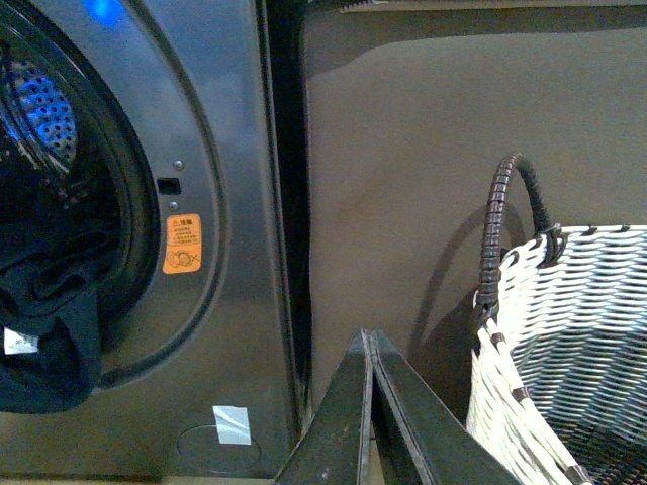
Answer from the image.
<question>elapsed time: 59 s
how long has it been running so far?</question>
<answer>59 seconds</answer>
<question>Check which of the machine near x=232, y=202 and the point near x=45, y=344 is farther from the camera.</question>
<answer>the point near x=45, y=344</answer>
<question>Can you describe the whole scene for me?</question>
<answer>On the left is a grey front-loading laundry machine with its round door open and dark blue fabric hanging out of the opening. A white and black woven basket with a dark rope-like handle sits on the right, in front of a plain grey panel. A dark, pointed gripper part comes up from the bottom of the frame.</answer>
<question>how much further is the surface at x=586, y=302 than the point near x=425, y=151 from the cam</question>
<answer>75 millimetres</answer>
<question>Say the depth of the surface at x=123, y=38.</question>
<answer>281 millimetres</answer>
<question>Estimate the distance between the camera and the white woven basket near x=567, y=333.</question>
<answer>432 millimetres</answer>
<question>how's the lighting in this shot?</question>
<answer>It's fairly dim overall, but the main objects are still easy to make out.</answer>
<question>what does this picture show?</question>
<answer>An open front-loading laundry machine with dark blue fabric hanging out, next to a white and black woven basket.</answer>
